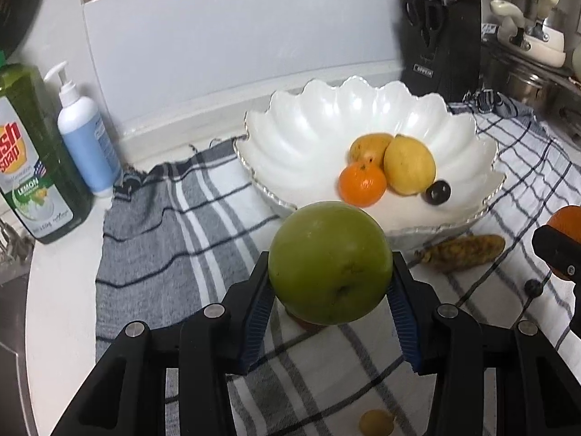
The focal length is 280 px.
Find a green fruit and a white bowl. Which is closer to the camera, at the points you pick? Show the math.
Green fruit: at (329, 260), depth ~ 8.7 cm
White bowl: at (294, 149), depth ~ 34.6 cm
Comparison: 8.7 < 34.6
Closer to the camera: green fruit
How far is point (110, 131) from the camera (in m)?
0.31
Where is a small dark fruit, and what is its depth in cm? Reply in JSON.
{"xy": [436, 194], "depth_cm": 27.9}
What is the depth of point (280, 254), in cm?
9.3
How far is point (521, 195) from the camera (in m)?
0.32
